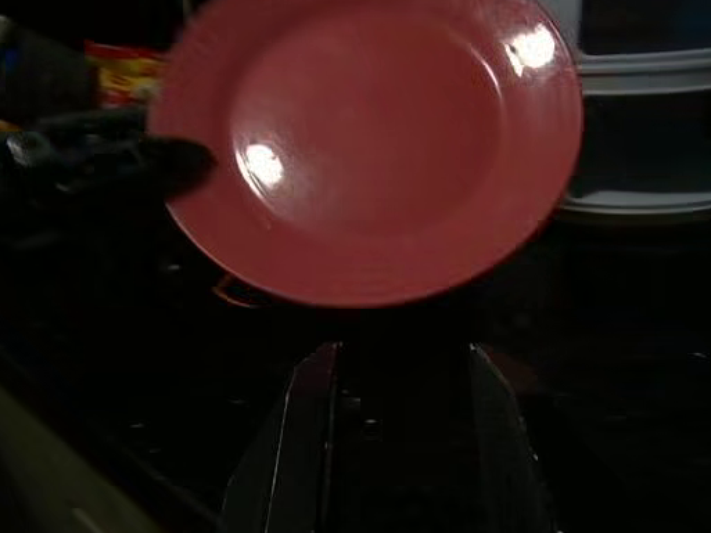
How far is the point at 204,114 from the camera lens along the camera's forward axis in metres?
0.299

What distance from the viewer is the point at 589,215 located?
15.82 inches

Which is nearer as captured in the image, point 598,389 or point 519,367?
point 519,367

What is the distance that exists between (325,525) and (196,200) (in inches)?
9.04

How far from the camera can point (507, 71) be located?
283mm

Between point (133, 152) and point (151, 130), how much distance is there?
0.038 m

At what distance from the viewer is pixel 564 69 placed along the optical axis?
26.8 cm

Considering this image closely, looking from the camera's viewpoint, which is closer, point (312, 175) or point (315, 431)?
point (315, 431)

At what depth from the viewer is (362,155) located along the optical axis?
0.933 feet

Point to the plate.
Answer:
(367, 128)

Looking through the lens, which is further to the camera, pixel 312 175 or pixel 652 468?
pixel 312 175

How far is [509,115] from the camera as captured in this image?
0.917 feet

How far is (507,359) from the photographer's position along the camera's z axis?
98 mm

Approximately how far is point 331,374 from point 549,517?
0.134 feet

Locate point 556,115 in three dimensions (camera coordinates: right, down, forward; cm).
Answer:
(9.5, -7.2, 26.6)

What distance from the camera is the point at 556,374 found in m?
0.254

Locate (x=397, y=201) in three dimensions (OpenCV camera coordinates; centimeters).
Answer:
(2.0, -3.2, 27.4)
